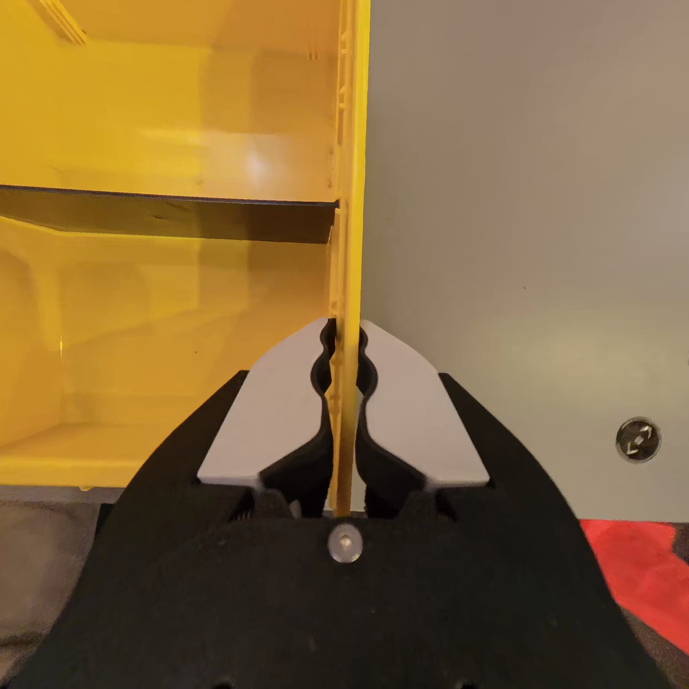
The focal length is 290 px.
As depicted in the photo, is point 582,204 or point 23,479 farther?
point 582,204

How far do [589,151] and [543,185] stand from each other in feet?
0.136

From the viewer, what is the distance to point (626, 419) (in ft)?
0.719

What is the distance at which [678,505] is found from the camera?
0.730 ft

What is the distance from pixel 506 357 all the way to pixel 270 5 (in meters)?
0.269

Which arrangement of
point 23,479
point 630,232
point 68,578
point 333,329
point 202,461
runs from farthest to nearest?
point 68,578 > point 630,232 > point 23,479 > point 333,329 > point 202,461

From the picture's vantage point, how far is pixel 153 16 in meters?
0.177

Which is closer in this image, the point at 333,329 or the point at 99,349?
the point at 333,329

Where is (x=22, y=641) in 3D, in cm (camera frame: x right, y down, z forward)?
(-30.1, 27.8, 27.1)

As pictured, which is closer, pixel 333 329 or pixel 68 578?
pixel 333 329

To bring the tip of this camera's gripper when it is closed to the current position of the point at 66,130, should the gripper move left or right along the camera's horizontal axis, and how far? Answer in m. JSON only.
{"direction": "left", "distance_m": 0.181}

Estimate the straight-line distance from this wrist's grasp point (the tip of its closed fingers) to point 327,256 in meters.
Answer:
0.075

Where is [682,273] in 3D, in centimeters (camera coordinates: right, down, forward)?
(25.2, -5.3, 21.6)

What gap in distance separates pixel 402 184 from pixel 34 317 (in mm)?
258

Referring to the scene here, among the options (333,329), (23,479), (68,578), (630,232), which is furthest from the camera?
(68,578)

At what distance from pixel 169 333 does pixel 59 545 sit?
291 millimetres

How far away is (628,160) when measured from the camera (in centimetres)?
21.1

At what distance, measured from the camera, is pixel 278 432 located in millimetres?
73

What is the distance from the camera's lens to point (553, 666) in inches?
1.49

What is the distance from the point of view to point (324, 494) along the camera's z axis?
0.668 ft

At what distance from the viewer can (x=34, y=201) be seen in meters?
0.144

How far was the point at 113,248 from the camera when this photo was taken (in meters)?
0.195

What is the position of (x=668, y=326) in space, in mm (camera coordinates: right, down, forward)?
(243, -14, 217)

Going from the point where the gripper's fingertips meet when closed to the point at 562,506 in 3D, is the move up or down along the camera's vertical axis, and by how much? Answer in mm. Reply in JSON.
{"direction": "down", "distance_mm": 43}

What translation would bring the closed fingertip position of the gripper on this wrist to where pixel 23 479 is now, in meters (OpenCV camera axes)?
(-0.165, 0.080, 0.005)

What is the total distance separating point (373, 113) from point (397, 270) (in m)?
0.111

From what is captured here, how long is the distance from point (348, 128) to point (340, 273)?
60 millimetres
